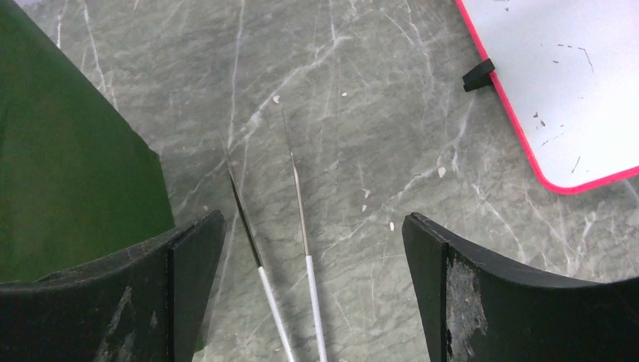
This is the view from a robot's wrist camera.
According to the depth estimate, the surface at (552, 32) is 28 cm from the camera.
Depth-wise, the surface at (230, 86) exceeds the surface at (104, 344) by 31 cm.
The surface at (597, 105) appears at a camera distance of 26 cm.
